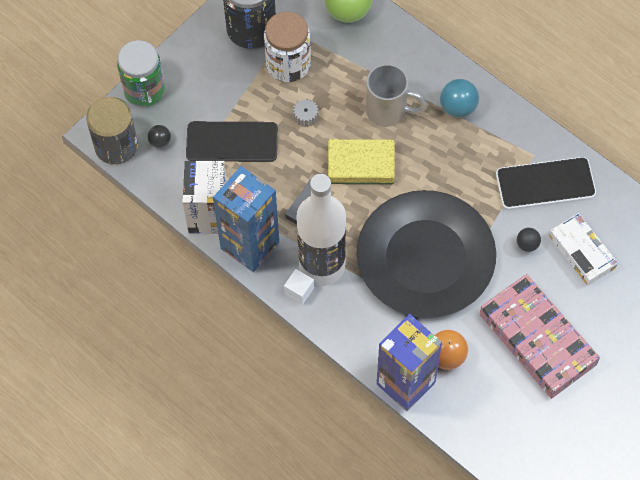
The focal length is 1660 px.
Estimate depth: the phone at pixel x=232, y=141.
The camera sees the phone at pixel x=232, y=141 at a depth of 2.80 m.
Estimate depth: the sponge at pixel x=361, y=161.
The camera sees the sponge at pixel x=361, y=161 at a depth of 2.76 m.
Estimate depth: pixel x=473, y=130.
The camera sees pixel x=473, y=130 at a depth of 2.82 m.
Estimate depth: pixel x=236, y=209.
The camera sees pixel x=236, y=209 at a depth of 2.54 m.
